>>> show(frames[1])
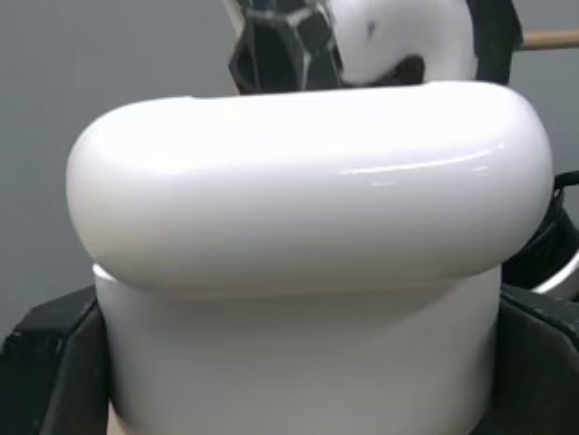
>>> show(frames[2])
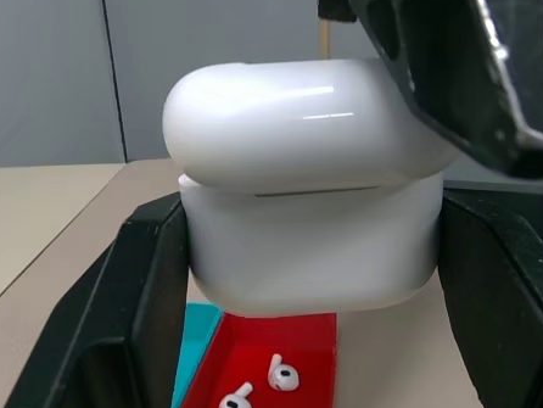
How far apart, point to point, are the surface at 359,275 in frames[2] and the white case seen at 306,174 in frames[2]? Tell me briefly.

Roughly 2.5 centimetres in a straight line.

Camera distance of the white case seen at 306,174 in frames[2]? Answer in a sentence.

That's 7.5 centimetres.

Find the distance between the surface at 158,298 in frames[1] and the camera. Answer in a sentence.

I'd say 8.4 centimetres.

